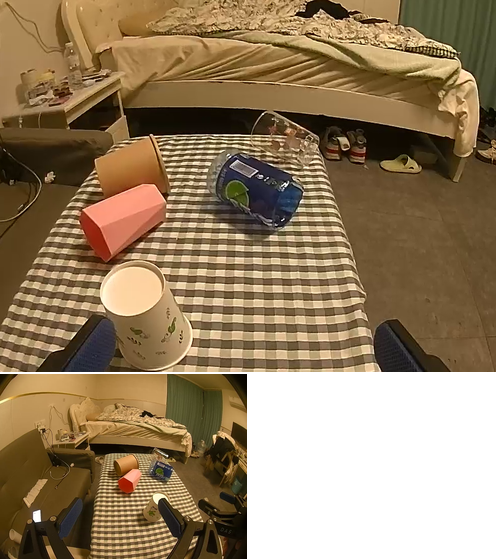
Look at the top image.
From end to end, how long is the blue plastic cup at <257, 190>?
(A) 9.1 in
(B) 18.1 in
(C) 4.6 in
C
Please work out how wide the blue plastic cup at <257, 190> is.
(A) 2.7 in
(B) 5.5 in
A
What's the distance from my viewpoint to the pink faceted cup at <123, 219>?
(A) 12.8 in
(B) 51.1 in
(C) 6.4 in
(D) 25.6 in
A
